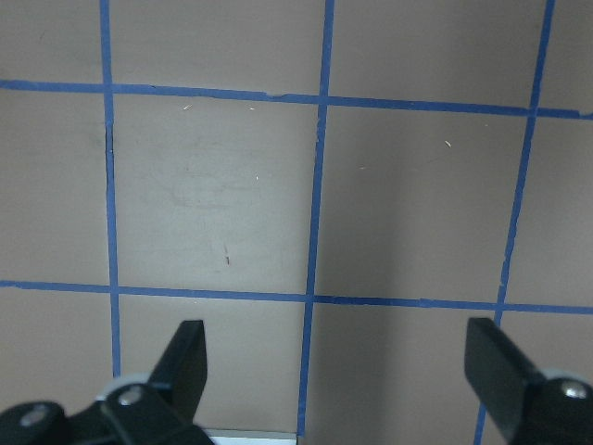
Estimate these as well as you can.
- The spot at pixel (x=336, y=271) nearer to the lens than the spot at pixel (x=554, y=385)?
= No.
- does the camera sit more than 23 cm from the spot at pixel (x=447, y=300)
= Yes.
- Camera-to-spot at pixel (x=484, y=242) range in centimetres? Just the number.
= 52.7
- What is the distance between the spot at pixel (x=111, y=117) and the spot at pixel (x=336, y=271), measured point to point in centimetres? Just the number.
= 31.5
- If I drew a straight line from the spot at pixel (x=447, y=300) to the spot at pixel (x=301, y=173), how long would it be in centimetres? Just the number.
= 24.3
